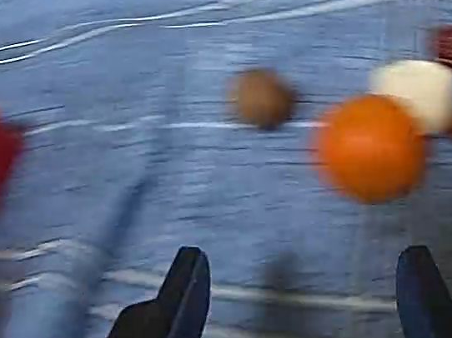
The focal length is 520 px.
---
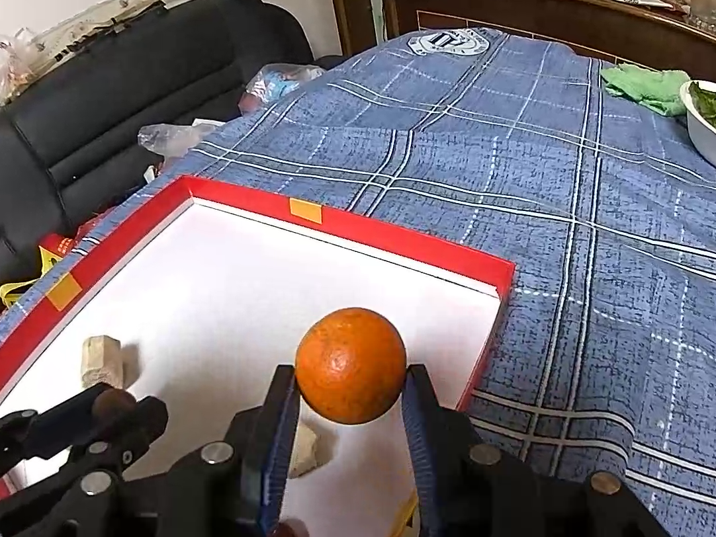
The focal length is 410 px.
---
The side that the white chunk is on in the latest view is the left.
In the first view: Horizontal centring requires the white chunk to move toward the left.
